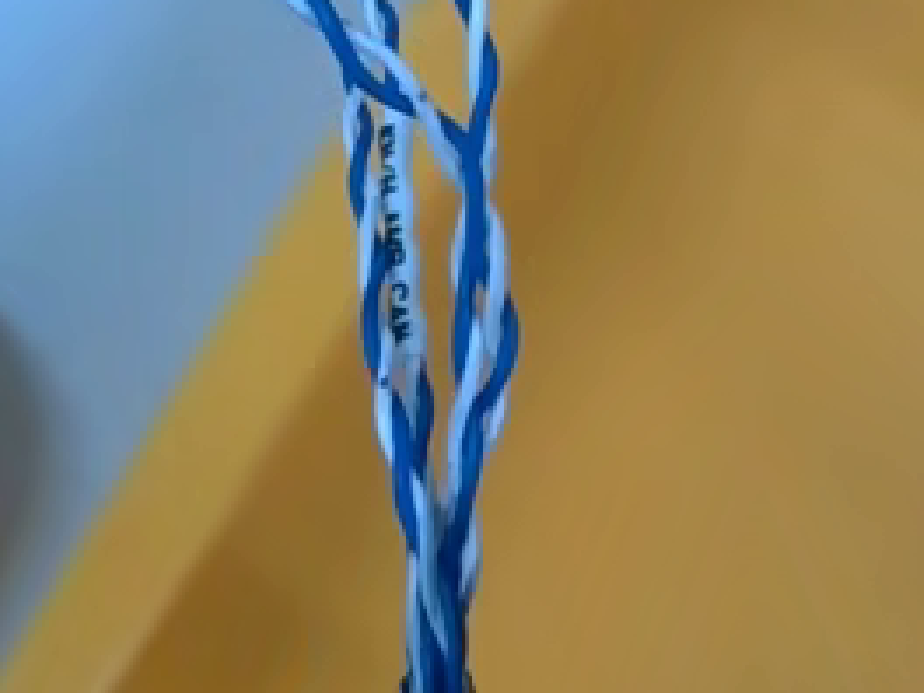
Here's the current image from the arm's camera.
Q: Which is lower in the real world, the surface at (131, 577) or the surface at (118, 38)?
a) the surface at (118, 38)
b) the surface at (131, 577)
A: a) the surface at (118, 38)
